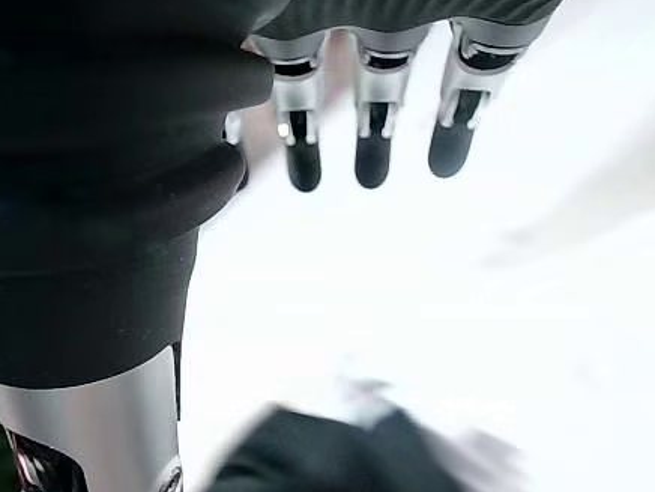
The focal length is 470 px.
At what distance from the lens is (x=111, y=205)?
5.3 centimetres

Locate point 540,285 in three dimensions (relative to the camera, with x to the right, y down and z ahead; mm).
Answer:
(156, 30, 359)

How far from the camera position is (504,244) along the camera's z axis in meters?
0.408

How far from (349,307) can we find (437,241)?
0.340 ft

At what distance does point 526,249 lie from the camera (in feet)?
1.283

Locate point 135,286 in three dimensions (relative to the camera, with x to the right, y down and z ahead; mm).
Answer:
(-24, 5, 59)

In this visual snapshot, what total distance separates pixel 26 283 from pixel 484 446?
0.967ft

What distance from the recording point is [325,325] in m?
0.460

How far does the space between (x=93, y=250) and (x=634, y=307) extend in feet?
1.119

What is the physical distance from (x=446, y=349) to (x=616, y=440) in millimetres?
122

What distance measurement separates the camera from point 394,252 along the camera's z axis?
0.482m

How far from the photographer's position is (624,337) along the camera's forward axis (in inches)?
11.77

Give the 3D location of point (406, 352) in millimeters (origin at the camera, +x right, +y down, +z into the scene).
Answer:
(63, 85, 373)

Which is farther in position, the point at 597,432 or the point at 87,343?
the point at 597,432

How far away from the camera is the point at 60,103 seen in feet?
0.155

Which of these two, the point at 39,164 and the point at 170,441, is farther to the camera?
the point at 170,441

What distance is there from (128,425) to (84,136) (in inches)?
1.60

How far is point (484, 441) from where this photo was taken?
0.289 m

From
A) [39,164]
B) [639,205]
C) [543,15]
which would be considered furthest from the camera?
[639,205]

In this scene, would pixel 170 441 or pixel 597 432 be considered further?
pixel 597 432

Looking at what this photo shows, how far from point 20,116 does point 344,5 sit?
75 millimetres

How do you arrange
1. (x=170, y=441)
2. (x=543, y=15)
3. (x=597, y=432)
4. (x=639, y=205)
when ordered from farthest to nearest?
1. (x=639, y=205)
2. (x=597, y=432)
3. (x=543, y=15)
4. (x=170, y=441)

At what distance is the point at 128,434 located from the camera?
6.6cm
